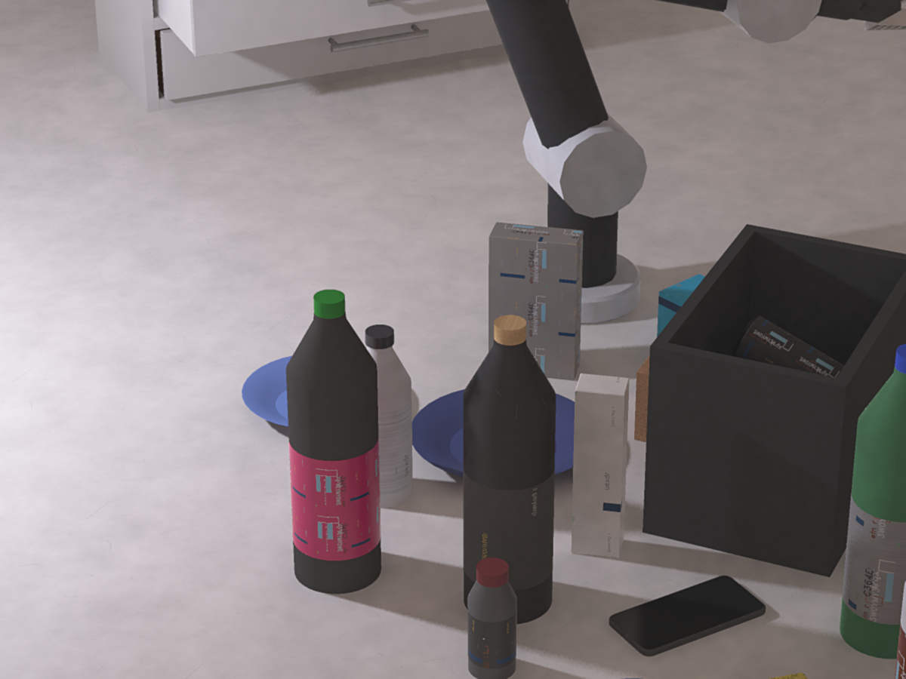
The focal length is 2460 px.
* **distance from pixel column 355, row 585 to the box at column 599, row 465 (metres):** 0.27
* **d(the phone at column 686, row 616, the bottle at column 492, row 622) (metres):** 0.22
* **direct distance pixel column 857, row 594–pixel column 522, row 296 (metres):** 0.61
* **measured distance pixel column 830, row 487 to pixel column 812, row 322 (metres):** 0.31
* **pixel column 628, row 653 to pixel column 690, row 242 straight line (metres):** 0.89
* **camera distance pixel column 690, row 242 minus the phone at column 686, row 616 (metres):** 0.73
